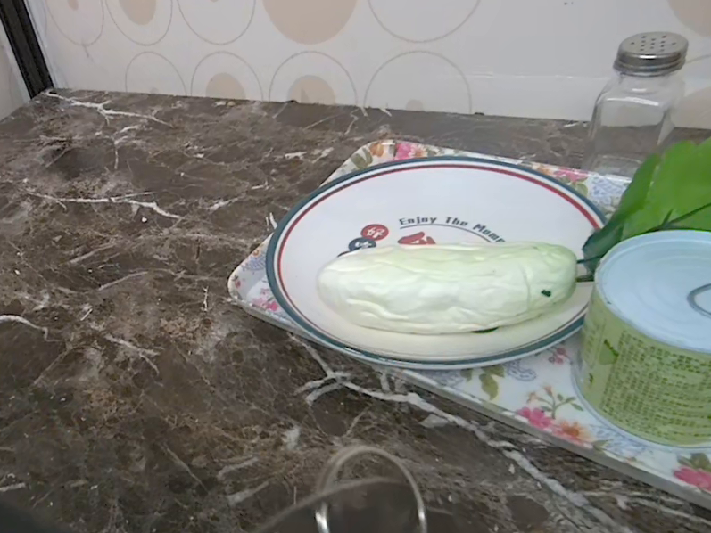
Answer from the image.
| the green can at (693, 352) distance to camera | 296 millimeters |
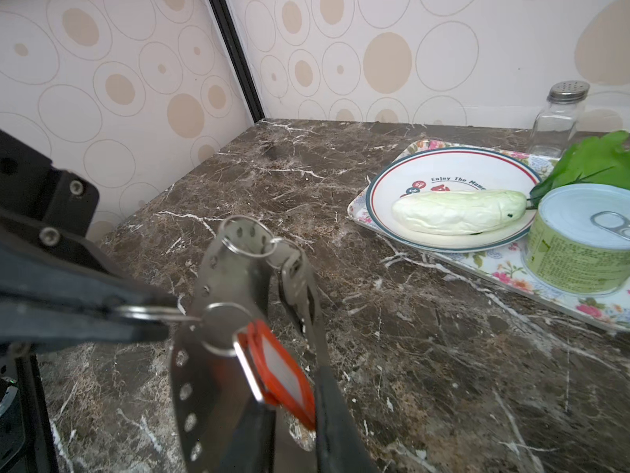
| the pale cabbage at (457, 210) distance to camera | 299 millimeters |
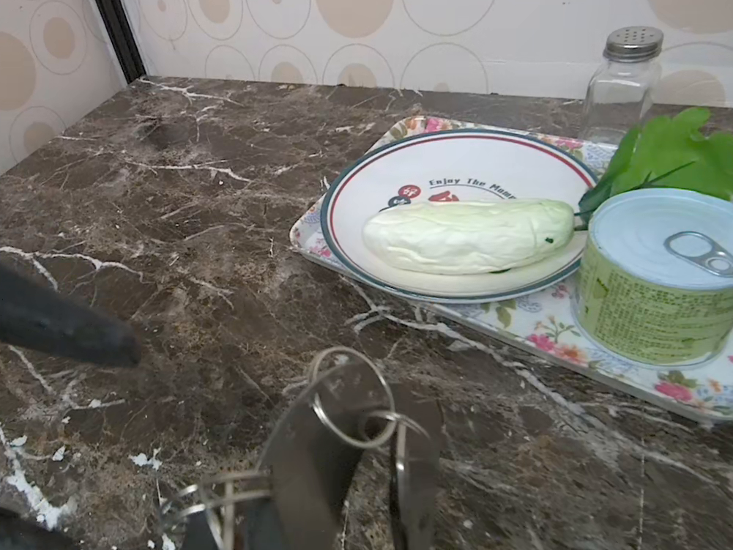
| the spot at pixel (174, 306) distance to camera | 389 millimeters |
